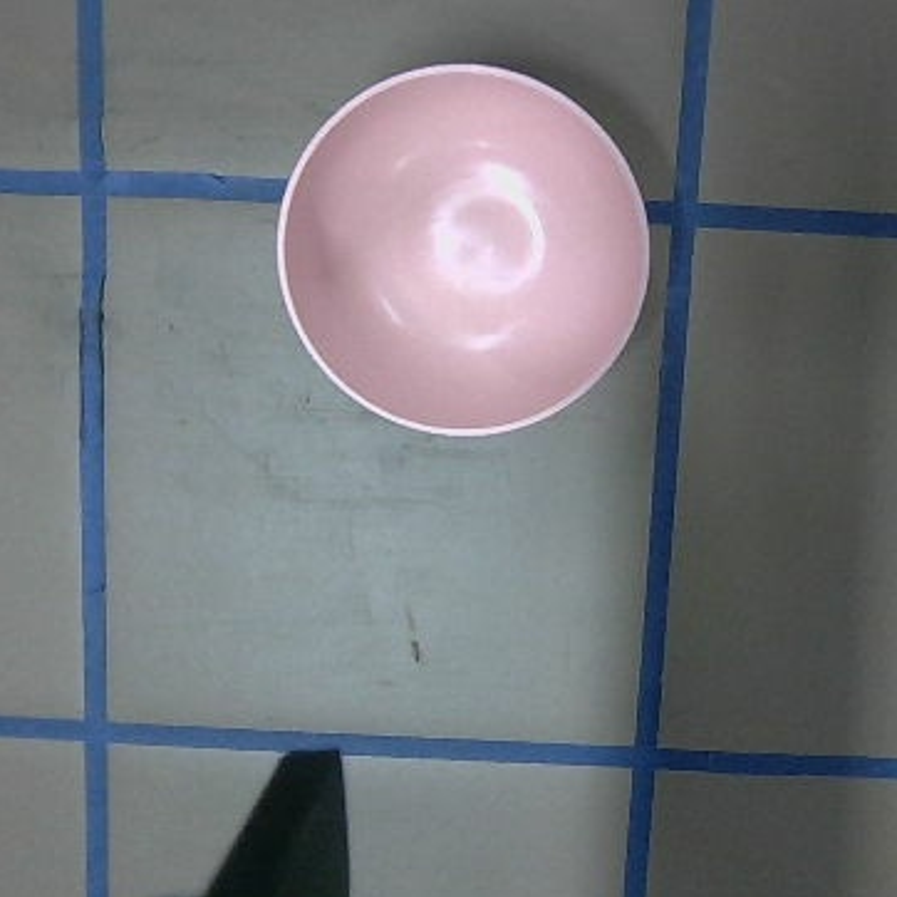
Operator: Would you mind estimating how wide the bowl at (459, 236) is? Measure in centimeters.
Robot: To fit around the bowl at (459, 236), the fingers should spread 13.5cm.
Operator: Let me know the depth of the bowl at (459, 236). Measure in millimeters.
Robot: From where the picture was taken, the bowl at (459, 236) is about 462mm away.
